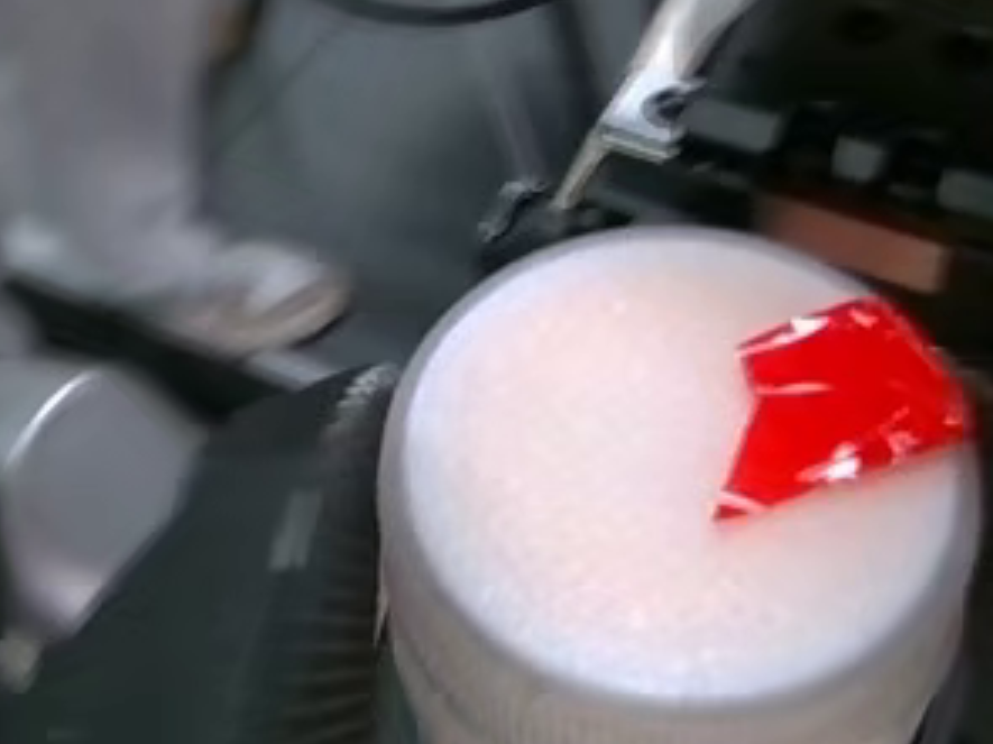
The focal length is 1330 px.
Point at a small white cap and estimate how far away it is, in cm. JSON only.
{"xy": [661, 685], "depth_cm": 7.4}
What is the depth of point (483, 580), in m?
0.078
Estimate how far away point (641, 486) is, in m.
0.083
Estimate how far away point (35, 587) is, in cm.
41.3
